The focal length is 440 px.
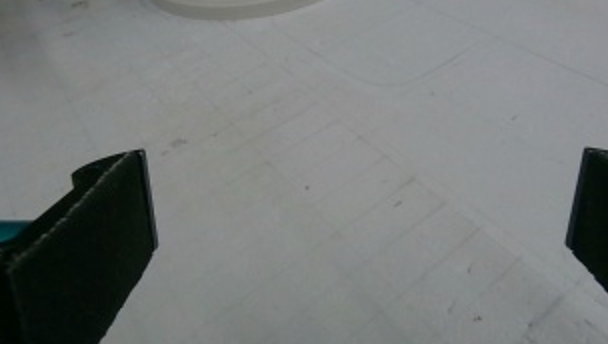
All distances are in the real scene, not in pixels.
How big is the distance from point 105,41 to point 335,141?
8.65 inches

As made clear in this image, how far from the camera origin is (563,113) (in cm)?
22.2

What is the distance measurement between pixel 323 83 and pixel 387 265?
5.00 inches

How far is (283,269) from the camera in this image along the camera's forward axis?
7.00 inches

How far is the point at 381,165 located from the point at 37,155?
0.193 meters

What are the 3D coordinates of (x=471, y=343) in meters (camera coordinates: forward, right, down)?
(0.153, 0.058, 0.059)

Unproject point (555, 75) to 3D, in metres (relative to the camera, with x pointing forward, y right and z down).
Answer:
(0.241, 0.143, -0.055)

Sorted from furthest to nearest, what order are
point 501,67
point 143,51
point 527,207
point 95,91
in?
point 143,51 > point 95,91 > point 501,67 > point 527,207

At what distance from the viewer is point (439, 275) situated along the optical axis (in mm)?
170

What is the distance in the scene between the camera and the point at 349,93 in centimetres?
25.0

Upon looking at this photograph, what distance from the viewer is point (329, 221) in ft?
0.626

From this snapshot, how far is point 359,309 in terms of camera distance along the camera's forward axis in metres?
0.164

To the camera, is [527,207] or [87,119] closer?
[527,207]

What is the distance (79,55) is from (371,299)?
28.4 cm

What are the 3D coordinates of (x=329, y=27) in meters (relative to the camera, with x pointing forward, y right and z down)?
(0.305, 0.018, -0.104)

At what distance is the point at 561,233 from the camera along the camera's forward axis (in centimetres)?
17.8

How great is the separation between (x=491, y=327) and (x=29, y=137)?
0.264m

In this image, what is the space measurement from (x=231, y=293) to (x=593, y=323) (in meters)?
0.132

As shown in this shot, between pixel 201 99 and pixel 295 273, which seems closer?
pixel 295 273

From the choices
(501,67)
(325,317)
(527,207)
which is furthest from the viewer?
(501,67)

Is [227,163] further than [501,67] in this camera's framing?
No

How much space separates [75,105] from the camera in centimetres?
27.9

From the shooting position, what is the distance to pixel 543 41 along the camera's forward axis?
0.859 ft
